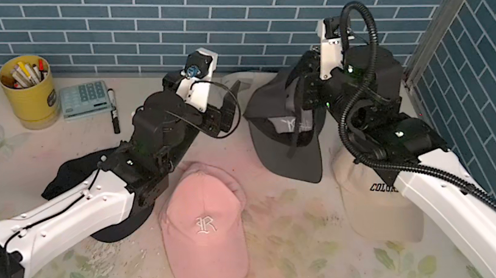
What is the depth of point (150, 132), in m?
0.57
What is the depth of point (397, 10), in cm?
111.5
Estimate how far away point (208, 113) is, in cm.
69.4
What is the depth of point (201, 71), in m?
0.64
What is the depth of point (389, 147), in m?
0.54
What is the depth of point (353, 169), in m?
0.98
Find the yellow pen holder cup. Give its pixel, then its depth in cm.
(30, 90), 100.3 cm
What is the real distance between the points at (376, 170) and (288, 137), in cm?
36.3
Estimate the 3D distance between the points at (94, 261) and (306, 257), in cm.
42.8
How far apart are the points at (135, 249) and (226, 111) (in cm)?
39.2
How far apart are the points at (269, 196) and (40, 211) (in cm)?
60.4
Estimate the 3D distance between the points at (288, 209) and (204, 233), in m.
0.22
